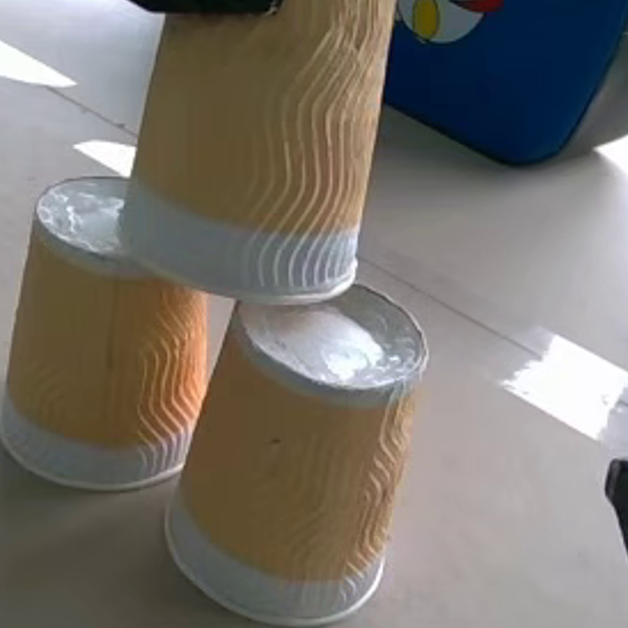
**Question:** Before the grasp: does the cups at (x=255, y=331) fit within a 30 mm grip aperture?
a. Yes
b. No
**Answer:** b.

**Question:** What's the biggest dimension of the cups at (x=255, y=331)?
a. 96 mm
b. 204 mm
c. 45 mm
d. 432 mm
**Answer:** a.

